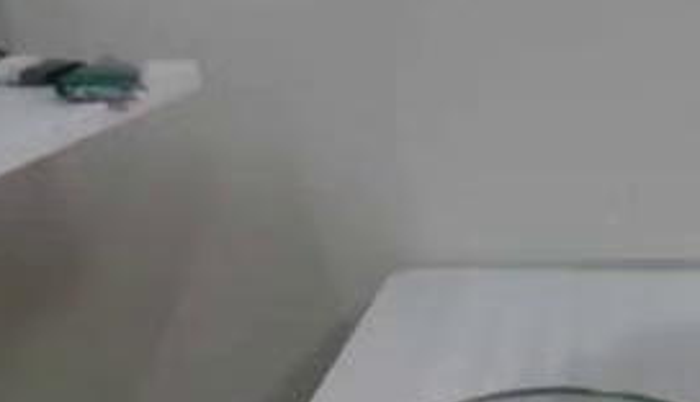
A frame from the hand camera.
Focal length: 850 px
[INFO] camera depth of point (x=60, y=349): 93.8 cm
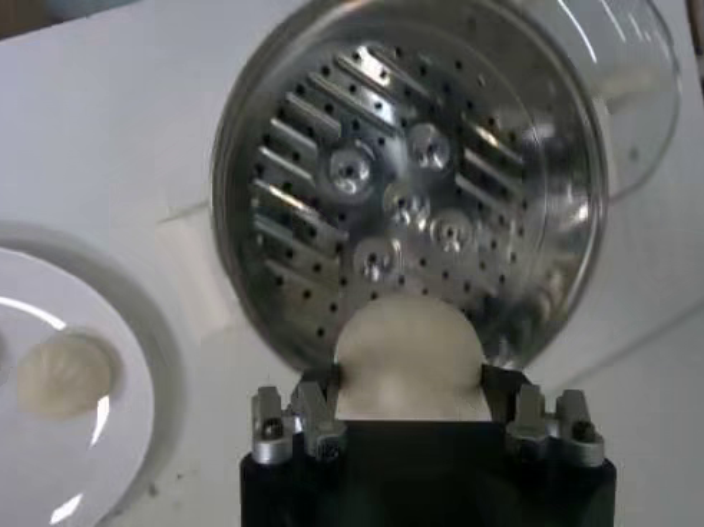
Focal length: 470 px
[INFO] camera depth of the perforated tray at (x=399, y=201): 38.5 cm
